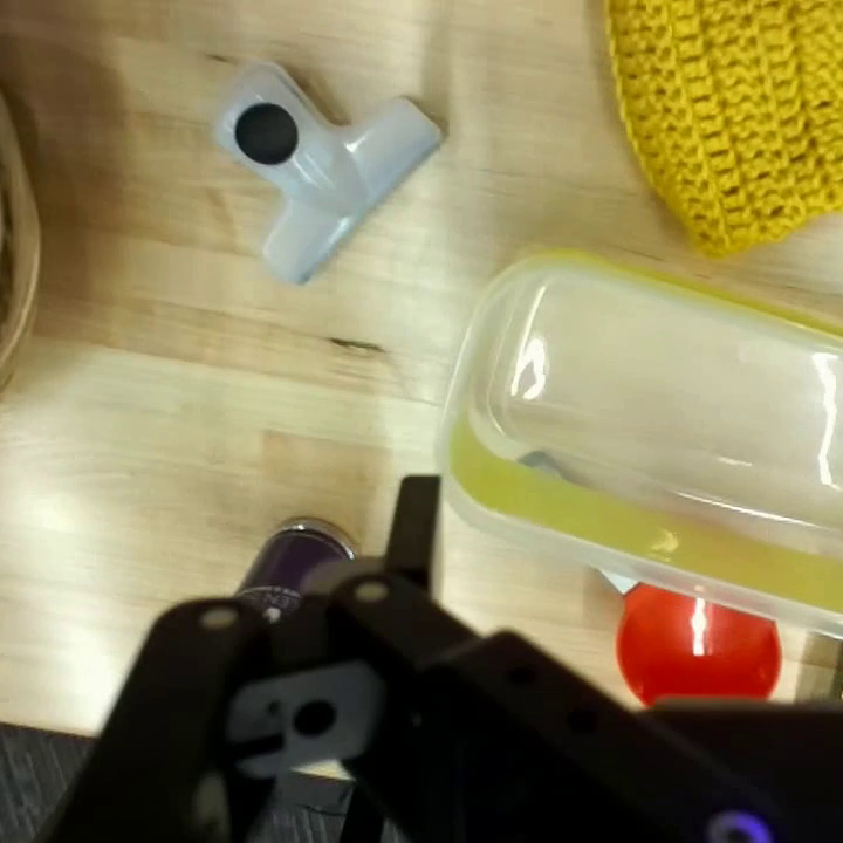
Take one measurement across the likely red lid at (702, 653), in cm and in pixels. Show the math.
Actual size ≈ 7.4 cm
Edge pixels: (616, 640), (781, 666)
Apparent size = √((781 − 616)² + (666 − 640)²) = 167 px
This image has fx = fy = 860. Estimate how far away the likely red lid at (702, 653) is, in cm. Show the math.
Distance = focal length × actual size ÷ apparent size = 860 × 7.4 ÷ 167 = 38.1 cm
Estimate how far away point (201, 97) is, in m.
0.339
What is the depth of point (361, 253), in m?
0.361
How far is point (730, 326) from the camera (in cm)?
36.6
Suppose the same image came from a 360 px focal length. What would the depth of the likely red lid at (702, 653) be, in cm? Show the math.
Distance = focal length × actual size ÷ apparent size = 360 × 7.4 ÷ 167 = 16.0 cm
